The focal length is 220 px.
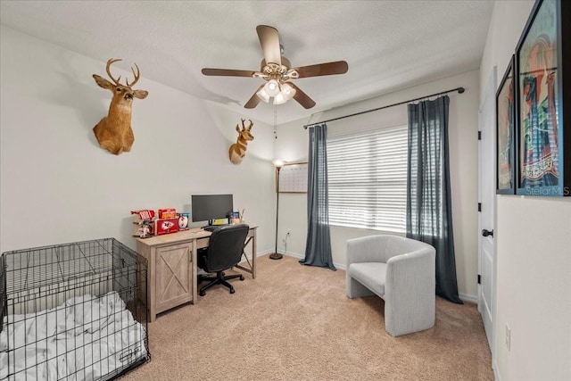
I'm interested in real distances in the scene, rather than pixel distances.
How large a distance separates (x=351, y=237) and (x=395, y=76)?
228 cm

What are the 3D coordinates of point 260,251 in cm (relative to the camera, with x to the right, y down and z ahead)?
(-48, 113, 412)

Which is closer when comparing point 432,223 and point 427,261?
point 427,261

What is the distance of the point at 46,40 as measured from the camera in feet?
6.64

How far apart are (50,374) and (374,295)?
2821mm

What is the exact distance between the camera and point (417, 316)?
1956 millimetres

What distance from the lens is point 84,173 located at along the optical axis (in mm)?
2234

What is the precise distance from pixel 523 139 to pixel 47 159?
3.43 metres

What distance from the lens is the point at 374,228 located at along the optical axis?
3217 millimetres

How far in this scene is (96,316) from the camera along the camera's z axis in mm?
1884

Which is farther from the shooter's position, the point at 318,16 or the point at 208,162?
the point at 208,162

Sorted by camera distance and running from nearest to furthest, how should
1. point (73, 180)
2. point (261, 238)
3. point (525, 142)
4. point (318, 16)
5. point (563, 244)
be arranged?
point (563, 244), point (525, 142), point (318, 16), point (73, 180), point (261, 238)

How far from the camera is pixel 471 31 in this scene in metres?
1.88

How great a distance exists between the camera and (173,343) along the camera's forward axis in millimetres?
1824

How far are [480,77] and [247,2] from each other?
2.52m

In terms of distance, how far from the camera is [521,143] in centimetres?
101

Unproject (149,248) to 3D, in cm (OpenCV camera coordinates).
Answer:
(-134, 57, 216)

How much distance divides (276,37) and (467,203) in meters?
2.65

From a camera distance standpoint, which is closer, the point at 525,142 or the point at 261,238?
the point at 525,142

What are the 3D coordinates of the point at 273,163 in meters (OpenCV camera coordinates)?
(-0.24, -0.53, 4.36)

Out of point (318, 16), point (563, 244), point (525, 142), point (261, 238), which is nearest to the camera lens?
point (563, 244)

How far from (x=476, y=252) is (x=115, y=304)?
3.72m

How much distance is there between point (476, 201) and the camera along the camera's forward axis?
245 centimetres
